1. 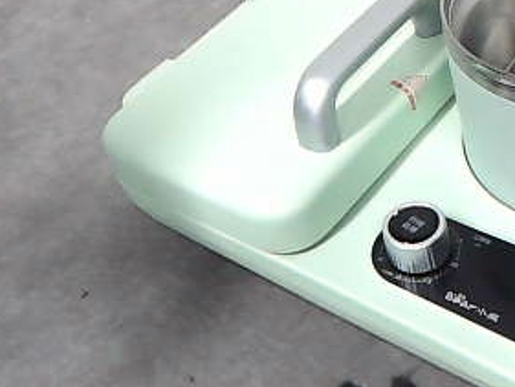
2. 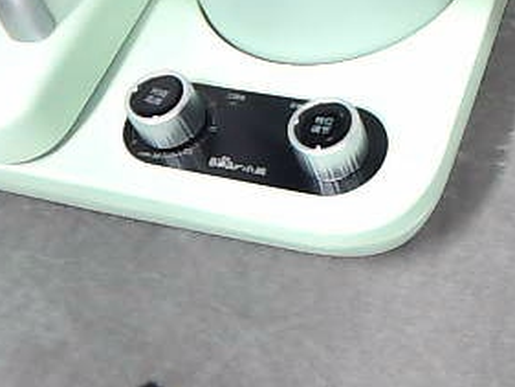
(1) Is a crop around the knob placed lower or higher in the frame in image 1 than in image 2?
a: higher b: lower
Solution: b: lower
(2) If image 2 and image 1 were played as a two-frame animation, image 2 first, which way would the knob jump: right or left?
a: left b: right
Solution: b: right
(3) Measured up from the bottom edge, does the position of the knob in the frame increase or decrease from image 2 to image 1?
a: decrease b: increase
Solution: a: decrease
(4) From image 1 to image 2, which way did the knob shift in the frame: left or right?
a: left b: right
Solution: a: left
